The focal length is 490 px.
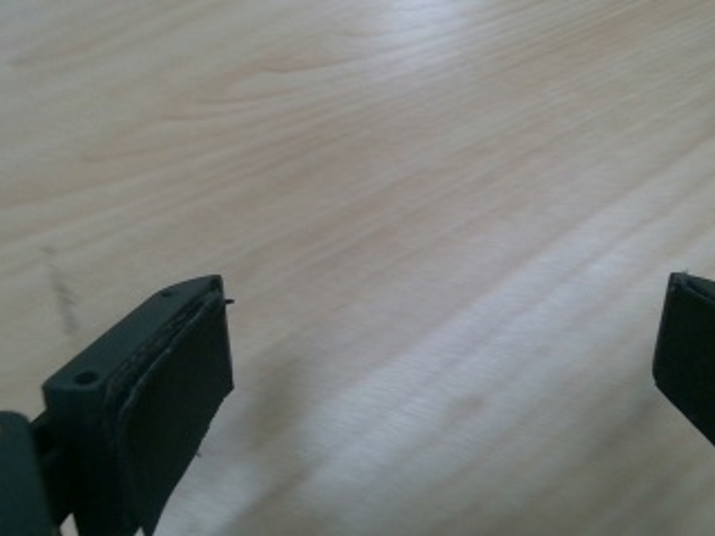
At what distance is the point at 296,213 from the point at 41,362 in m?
0.07

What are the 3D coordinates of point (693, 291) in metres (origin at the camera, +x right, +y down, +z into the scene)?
(0.058, 0.004, 0.079)

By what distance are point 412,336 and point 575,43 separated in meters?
0.12

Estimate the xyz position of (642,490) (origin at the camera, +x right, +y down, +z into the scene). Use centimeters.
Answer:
(6.0, 4.7, 9.8)

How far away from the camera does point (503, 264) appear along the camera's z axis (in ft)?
0.41

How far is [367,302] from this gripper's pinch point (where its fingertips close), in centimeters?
1.9

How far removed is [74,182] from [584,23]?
171 mm

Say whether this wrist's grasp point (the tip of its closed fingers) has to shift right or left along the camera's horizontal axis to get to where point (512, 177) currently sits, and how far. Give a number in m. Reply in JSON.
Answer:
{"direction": "right", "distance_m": 0.027}

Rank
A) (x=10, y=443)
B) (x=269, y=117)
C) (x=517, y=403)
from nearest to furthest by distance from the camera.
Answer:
(x=10, y=443), (x=517, y=403), (x=269, y=117)

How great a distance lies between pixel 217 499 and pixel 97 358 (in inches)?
2.22

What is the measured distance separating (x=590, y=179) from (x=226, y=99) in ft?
0.38

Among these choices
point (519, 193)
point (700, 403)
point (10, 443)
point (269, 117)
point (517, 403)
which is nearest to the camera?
point (10, 443)

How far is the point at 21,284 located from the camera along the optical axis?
135 mm

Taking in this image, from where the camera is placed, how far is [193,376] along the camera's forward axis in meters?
0.08

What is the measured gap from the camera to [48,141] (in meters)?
0.16

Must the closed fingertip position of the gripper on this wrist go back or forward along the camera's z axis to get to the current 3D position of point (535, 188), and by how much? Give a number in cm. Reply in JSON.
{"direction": "forward", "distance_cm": 2.1}

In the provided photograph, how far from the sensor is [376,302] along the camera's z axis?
0.12 meters

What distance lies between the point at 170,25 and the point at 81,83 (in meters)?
0.04

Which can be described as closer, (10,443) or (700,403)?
(10,443)

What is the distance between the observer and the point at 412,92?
0.15 m

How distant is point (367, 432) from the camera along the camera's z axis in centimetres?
10.9

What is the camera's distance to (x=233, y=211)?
0.14 meters

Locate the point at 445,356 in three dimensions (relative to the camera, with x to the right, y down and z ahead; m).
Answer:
(0.021, 0.021, 0.115)

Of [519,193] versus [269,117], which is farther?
[269,117]

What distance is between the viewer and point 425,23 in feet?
0.54

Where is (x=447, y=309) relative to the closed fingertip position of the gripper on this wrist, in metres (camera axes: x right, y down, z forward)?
(0.005, 0.004, 0.008)
